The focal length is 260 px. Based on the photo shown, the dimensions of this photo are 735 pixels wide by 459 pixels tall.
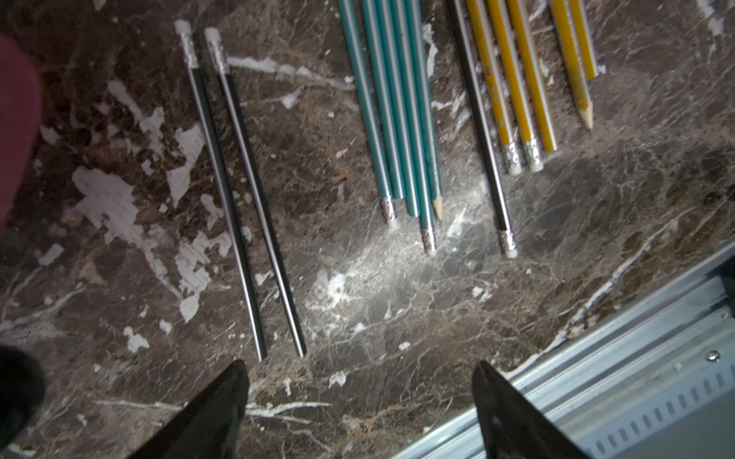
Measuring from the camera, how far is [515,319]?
0.19 m

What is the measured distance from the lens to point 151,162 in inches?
5.86

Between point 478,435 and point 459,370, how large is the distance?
0.07 meters

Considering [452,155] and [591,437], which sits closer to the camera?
[452,155]

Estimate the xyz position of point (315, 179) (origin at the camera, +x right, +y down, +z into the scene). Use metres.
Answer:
(-0.027, -0.029, 0.157)

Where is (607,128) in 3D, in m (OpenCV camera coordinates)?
(0.155, -0.059, 0.161)

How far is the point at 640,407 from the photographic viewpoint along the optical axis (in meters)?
0.22

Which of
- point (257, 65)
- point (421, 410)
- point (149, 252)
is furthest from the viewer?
point (421, 410)

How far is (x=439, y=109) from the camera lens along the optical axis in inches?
5.96

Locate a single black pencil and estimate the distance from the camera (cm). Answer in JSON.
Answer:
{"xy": [481, 130], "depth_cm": 15.2}

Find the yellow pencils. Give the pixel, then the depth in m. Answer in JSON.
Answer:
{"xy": [517, 80], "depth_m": 0.146}

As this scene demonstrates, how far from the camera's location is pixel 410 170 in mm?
153

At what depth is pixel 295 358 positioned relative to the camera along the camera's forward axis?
0.19 meters

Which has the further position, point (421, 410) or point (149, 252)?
point (421, 410)

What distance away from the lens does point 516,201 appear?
0.556ft

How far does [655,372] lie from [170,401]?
1.267 feet

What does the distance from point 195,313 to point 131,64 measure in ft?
0.46

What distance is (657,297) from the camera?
7.69 inches

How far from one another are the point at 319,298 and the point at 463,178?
12.1 cm
